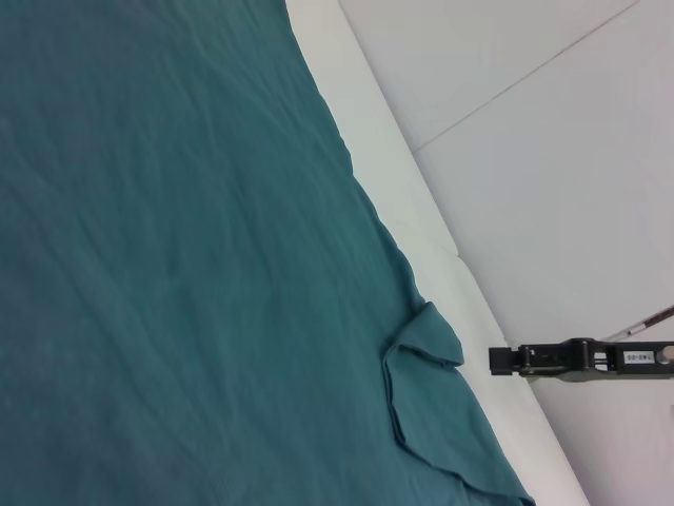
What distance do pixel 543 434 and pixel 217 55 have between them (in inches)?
22.05

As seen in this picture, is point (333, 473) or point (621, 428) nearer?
point (333, 473)

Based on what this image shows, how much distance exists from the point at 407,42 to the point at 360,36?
91mm

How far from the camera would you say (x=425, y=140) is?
3.207 ft

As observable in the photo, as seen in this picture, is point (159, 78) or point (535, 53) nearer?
point (159, 78)

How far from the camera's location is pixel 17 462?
20.1cm

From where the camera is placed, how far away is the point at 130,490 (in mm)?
230

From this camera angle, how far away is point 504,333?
87.1cm

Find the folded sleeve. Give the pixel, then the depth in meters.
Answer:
[427, 390], 0.503 meters

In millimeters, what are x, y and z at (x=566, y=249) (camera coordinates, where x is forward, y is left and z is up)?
(844, -309, 10)

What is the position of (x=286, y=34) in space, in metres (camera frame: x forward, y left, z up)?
(0.717, 0.048, 0.248)

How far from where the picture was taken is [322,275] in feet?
1.538

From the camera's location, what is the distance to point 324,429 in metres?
0.362

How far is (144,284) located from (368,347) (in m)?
0.213

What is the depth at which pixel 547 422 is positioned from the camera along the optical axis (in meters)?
0.811

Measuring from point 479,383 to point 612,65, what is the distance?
47.1 cm

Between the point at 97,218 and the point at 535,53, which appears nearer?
the point at 97,218

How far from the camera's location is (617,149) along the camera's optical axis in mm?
825
